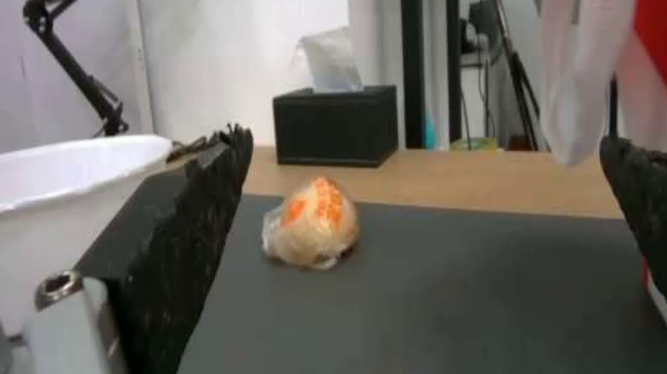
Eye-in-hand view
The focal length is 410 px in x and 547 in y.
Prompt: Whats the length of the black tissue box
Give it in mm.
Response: 224 mm

